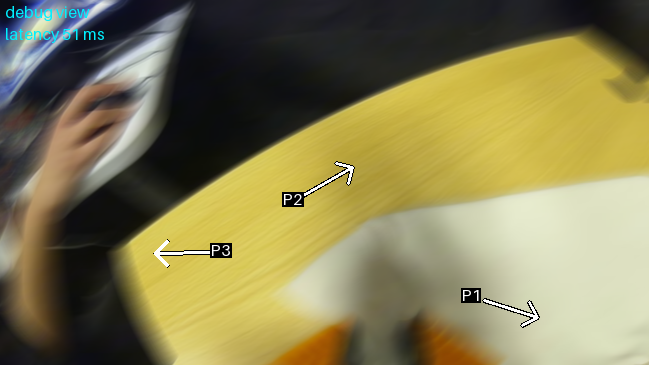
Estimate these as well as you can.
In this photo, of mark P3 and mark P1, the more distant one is mark P3.
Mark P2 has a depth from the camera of 19.2 centimetres.
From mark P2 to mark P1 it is 16.6 centimetres.
